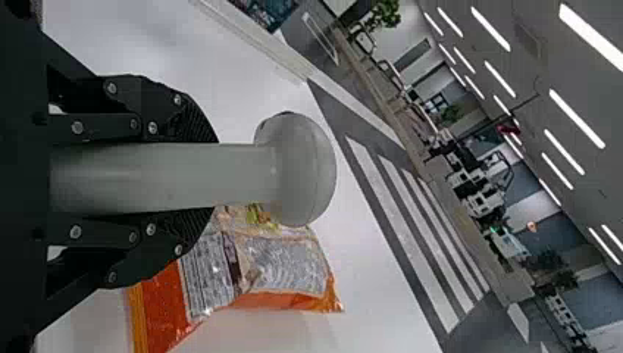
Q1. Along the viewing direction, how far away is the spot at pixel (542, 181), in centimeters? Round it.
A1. Somewhere near 1225 cm.

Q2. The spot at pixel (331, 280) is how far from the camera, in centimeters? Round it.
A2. I'd say 35 cm.

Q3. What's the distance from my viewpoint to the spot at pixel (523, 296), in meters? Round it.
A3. About 5.53 m from the camera.

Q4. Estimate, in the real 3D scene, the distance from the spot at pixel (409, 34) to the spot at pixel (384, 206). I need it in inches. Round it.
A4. Around 384 in.

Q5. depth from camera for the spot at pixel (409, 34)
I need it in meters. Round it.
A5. Estimated at 11.20 m.

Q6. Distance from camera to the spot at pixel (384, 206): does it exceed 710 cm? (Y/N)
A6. N

